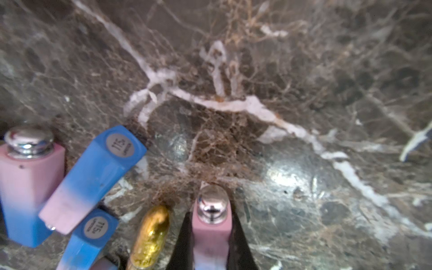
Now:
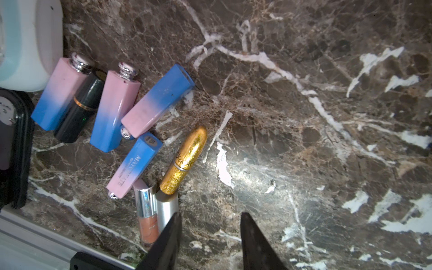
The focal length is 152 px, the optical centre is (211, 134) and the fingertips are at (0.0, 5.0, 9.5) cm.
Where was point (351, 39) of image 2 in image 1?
[422, 65]
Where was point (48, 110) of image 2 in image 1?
out of view
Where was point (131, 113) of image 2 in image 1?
[49, 207]
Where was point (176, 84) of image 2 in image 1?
[101, 168]
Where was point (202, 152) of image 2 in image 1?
[172, 231]
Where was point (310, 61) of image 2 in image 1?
[338, 107]
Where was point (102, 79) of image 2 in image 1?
out of view
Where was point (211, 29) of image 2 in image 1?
[155, 61]
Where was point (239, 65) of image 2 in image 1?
[214, 117]
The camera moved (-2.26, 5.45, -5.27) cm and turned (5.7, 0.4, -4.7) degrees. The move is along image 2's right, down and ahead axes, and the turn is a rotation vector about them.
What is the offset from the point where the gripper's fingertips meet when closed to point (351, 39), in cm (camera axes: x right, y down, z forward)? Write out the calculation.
Match in image 1: (422, 65)
Lens distortion: small
With the camera's turn undone = (422, 65) rotated by (-5.7, -0.4, 4.7) degrees = (416, 99)
Parallax in x = 416 - 351 = 65 px
Pixels from centre = 416 - 211 = 205 px
Depth = (focal length * move right - pixels from centre * move ahead) / parallax = (152 * (-2.26) - 205 * (-5.27)) / 65 = (-343.52 - (-1080.35)) / 65 = 736.83 / 65 = 11.3 cm
Right of the camera: about 10.5 cm
Down from the camera: about -6.7 cm
Offset = (right, down, depth) - fingertips = (10.5, -6.7, 11.3) - (0.0, 5.0, 9.5) = (10.5, -11.7, 1.8) cm
Is that point where the fingertips would close? no
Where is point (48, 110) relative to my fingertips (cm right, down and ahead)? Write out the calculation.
Match in image 1: out of view, so can't triangulate
Depth: about 14.0 cm
Right of the camera = (x - centre x) * depth / focal length = (48 - 211) * 14.0 / 152 = -15.0 cm
Down from the camera = (y - centre y) * depth / focal length = (110 - 134) * 14.0 / 152 = -2.2 cm
Offset = (right, down, depth) - fingertips = (-15.0, -2.2, 14.0) - (0.0, 5.0, 9.5) = (-15.0, -7.2, 4.5) cm
Is that point where the fingertips would close? no
